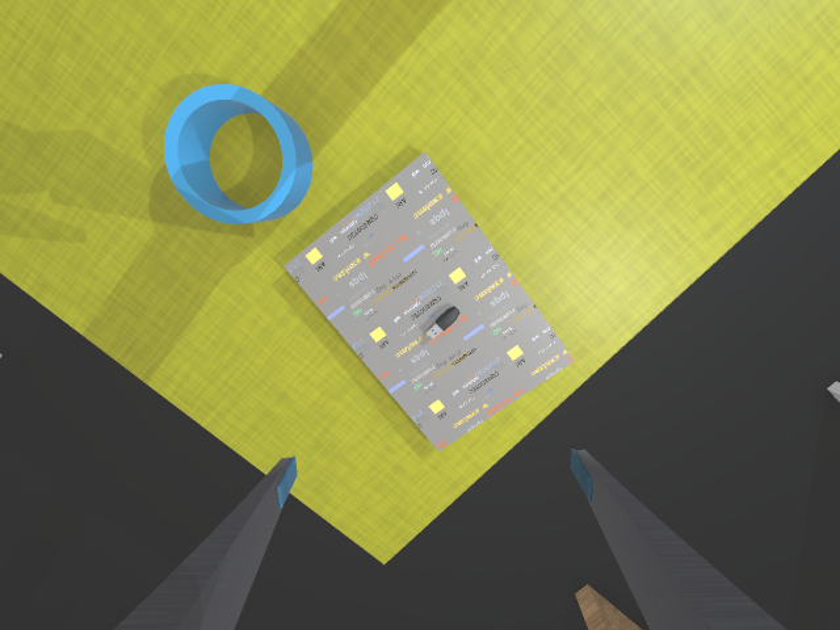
Operator: How much does the wrist need to advance for the fingertips to be even with the roll of tape seen at (x=196, y=146)?
A. 35.9 cm
B. 56.4 cm
C. 88.6 cm
D. 22.8 cm
Robot: D
Operator: How would you describe where the book seen at (x=411, y=285) is, relative to the fingers, on all three gripper axes?
Robot: 1.4 cm to the left, 2.0 cm up and 22.9 cm forward.
Operator: Is 46 cm more than the distance from the fingertips to the plug seen at (x=444, y=322)?
A. No
B. Yes
Robot: B
Operator: How far do I shift left or right to line up with the roll of tape seen at (x=196, y=146)?
A. 18.0 cm to the right
B. 18.0 cm to the left
Robot: B
Operator: How far apart are the jaw tips and the spot at (x=302, y=26)?
A. 75.6 cm
B. 15.8 cm
C. 7.2 cm
D. 34.5 cm
Robot: D
Operator: Tell me the sideways offset of the spot at (x=603, y=19) relative to the end effector.
A. 13.2 cm to the left
B. 13.2 cm to the right
Robot: B
Operator: how far ahead along the gripper direction is the spot at (x=603, y=19)
A. 10.0 cm
B. 24.8 cm
C. 15.7 cm
D. 39.2 cm
Robot: B
